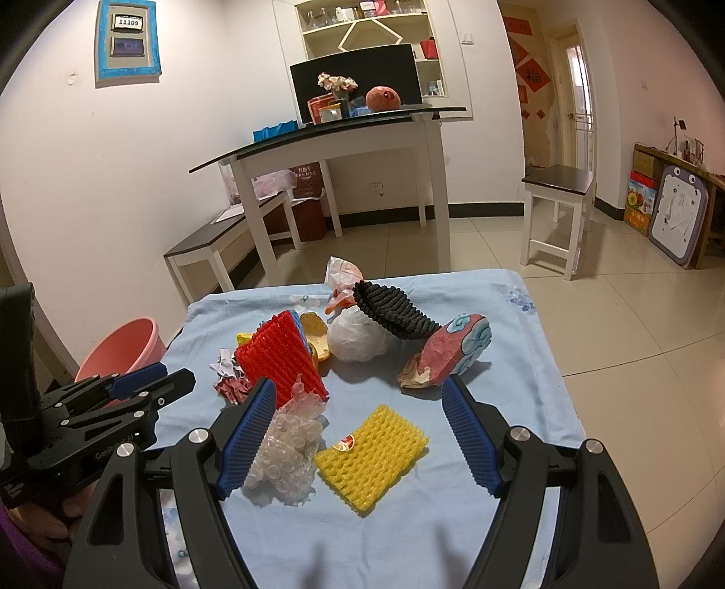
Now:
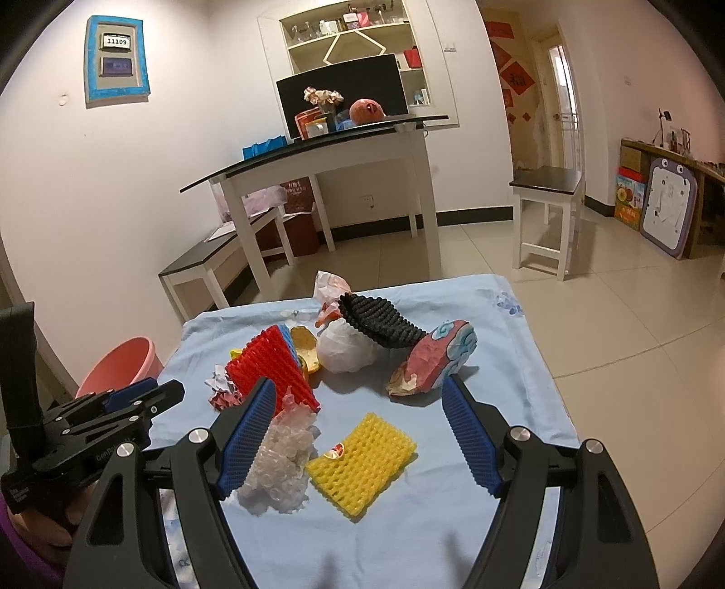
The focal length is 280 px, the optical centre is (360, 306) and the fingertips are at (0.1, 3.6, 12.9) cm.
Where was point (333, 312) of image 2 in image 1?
[345, 300]
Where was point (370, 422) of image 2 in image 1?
[381, 415]
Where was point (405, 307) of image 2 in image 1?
[418, 298]
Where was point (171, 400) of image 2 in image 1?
[180, 391]
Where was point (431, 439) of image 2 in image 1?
[442, 434]
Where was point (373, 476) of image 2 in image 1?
[383, 470]
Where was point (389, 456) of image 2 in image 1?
[401, 449]
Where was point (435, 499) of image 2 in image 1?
[444, 496]
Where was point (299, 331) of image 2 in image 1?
[309, 317]
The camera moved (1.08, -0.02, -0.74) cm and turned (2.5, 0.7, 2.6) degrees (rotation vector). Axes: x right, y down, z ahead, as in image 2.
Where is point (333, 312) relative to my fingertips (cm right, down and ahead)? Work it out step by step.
Match in image 1: (345, 300)
Lens distortion: small
Without the rotation = (345, 300) rotated by (-2.5, -0.7, -2.6) degrees = (342, 313)
Shift in x = 342 − 333 = 9 px, too small to triangulate
Estimated depth ≈ 35.0 cm
Right of the camera = (x − centre x) × depth ÷ focal length = (333 − 360) × 35.0 ÷ 280 = -3.4 cm
Down from the camera = (y − centre y) × depth ÷ focal length = (312 − 306) × 35.0 ÷ 280 = 0.8 cm
Offset = (right, down, depth) − fingertips = (-3.4, 0.8, 35.0) − (0.1, 3.6, 12.9) = (-3.5, -2.8, 22.1) cm
Is that point where the fingertips would close? no
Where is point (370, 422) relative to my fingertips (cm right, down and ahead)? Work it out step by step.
Match in image 1: (381, 415)
Lens distortion: too large to triangulate
Estimated depth ≈ 22.0 cm
Right of the camera ≈ 0.8 cm
Down from the camera ≈ 9.7 cm
Offset = (right, down, depth) − fingertips = (0.8, 9.7, 22.0) − (0.1, 3.6, 12.9) = (0.7, 6.1, 9.1) cm
Is that point where the fingertips would close? no
